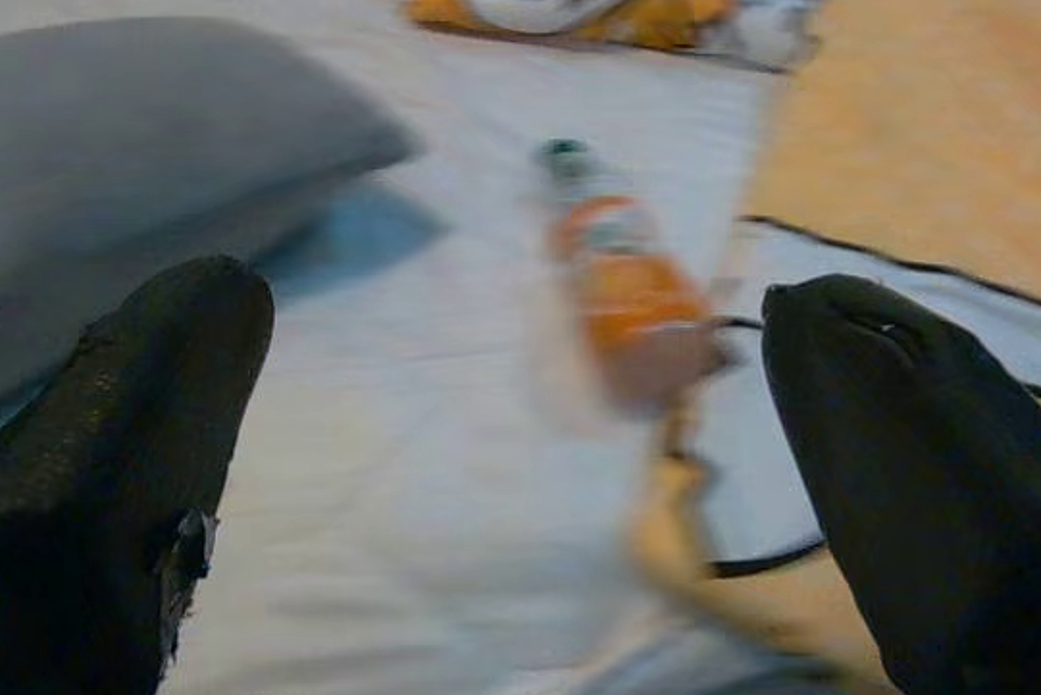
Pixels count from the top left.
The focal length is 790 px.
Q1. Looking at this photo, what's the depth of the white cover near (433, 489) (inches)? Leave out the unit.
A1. 14.1

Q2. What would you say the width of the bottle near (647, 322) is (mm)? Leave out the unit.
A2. 50

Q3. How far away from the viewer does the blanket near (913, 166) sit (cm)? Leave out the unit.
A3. 43.4

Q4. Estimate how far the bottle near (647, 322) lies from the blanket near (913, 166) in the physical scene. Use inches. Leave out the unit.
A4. 8.1

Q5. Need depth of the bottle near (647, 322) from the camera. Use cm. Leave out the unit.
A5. 34.5

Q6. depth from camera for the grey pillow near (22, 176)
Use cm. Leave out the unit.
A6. 35.6

